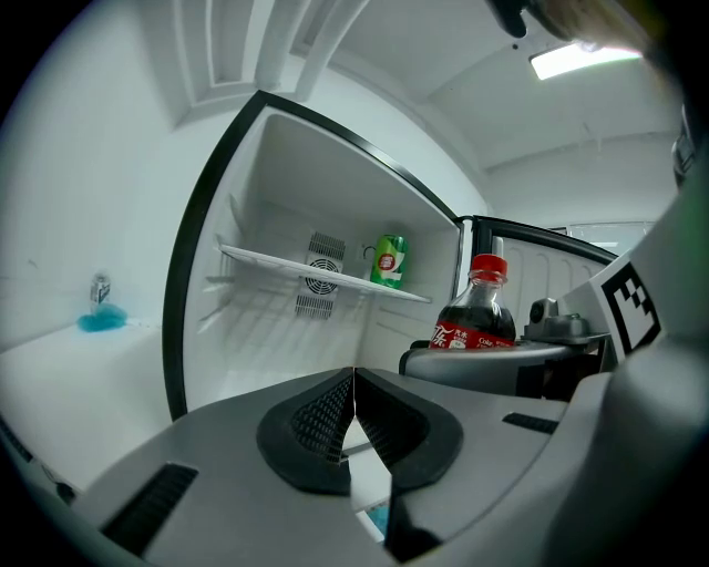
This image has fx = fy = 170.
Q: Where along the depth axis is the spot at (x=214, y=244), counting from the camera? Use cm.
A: Approx. 12.4 cm
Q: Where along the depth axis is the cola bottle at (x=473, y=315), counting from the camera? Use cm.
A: Approx. 10.4 cm
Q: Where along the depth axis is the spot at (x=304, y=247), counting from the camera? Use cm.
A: Approx. 35.6 cm
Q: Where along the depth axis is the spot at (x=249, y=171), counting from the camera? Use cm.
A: Approx. 15.2 cm
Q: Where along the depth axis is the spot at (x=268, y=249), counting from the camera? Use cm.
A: Approx. 31.8 cm
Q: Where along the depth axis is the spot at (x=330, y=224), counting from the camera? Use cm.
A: Approx. 37.6 cm
